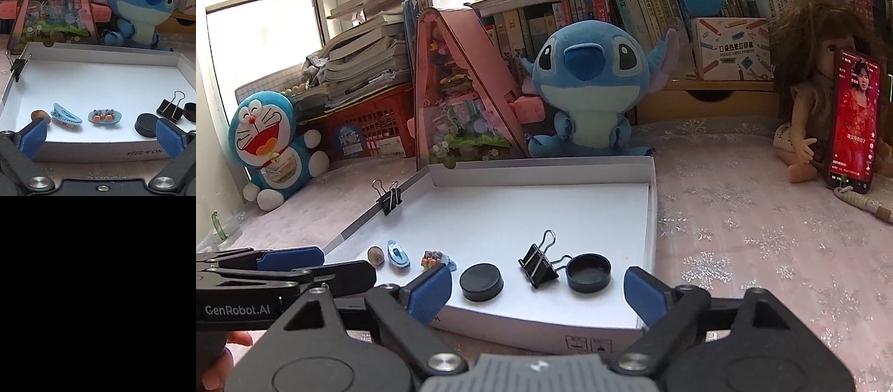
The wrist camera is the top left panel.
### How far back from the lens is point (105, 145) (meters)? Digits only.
0.189

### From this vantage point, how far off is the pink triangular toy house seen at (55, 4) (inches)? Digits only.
14.2

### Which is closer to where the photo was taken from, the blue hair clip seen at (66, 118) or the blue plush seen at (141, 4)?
blue hair clip

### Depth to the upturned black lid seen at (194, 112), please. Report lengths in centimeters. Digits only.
28.0

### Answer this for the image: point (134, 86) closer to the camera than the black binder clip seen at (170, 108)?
No

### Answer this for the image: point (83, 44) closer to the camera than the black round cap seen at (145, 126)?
No

